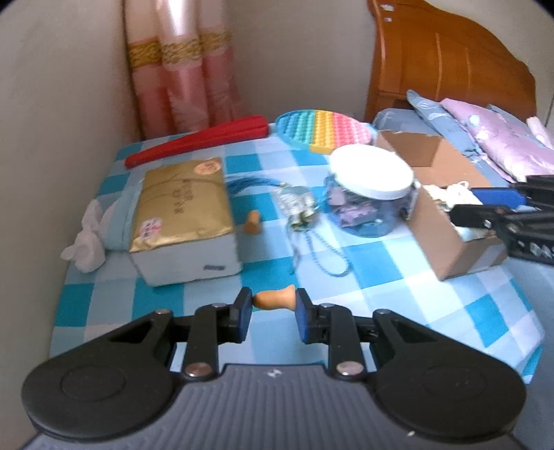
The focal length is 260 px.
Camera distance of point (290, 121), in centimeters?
50.4 centimeters
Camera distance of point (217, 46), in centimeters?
50.7 centimeters
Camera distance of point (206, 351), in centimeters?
6.8 centimeters
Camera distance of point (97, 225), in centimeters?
26.3 centimeters
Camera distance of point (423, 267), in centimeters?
25.9 centimeters
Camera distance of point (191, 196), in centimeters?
24.1 centimeters
